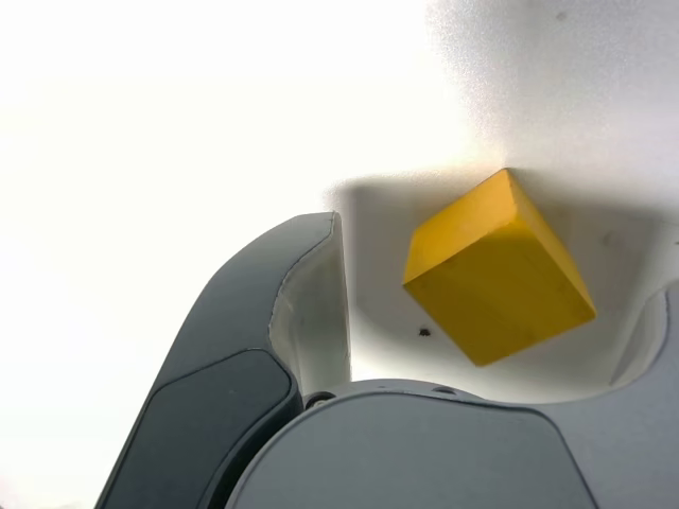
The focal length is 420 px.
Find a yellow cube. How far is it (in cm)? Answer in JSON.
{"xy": [495, 269], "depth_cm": 11.6}
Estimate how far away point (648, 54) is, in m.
0.12
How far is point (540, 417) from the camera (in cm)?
5.5
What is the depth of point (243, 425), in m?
0.06
